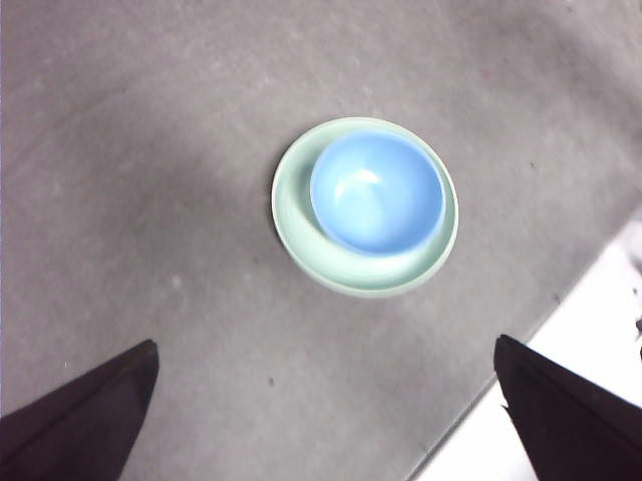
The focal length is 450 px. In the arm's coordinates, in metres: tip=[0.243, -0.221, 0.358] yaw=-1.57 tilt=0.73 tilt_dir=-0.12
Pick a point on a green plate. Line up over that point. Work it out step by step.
Green plate: pixel (351, 273)
Going straight down, the gripper lands at: (295, 396)
Error right in the picture ≈ 0.055 m
Error up in the picture ≈ 0.120 m
Picture right, in the arm's axes = (cos(yaw), sin(yaw)) = (cos(-1.57), sin(-1.57)) = (0.001, -1.000)
Picture up, in the arm's axes = (-sin(yaw), cos(yaw)) = (1.000, 0.001)
Move = error right × picture right + error up × picture up = 0.055 × (0.001, -1.000) + 0.120 × (1.000, 0.001) = (0.120, -0.055) m
Target = tip + move = (0.243, -0.221) + (0.120, -0.055) = (0.363, -0.276) m
Distance to move = √(0.120² + (-0.055)²) = 0.132 m
Already lined up (within 0.02 m)? 0.132 ≥ 0.02, so no
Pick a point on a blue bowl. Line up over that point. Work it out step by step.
Blue bowl: pixel (377, 197)
Going straight down, the gripper lands at: (295, 396)
Error right in the picture ≈ 0.086 m
Error up in the picture ≈ 0.207 m
Picture right, in the arm's axes = (cos(yaw), sin(yaw)) = (cos(-1.57), sin(-1.57)) = (0.001, -1.000)
Picture up, in the arm's axes = (-sin(yaw), cos(yaw)) = (1.000, 0.001)
Move = error right × picture right + error up × picture up = 0.086 × (0.001, -1.000) + 0.207 × (1.000, 0.001) = (0.207, -0.086) m
Target = tip + move = (0.243, -0.221) + (0.207, -0.086) = (0.450, -0.307) m
Distance to move = √(0.207² + (-0.086)²) = 0.224 m
Already lined up (within 0.02 m)? 0.224 ≥ 0.02, so no
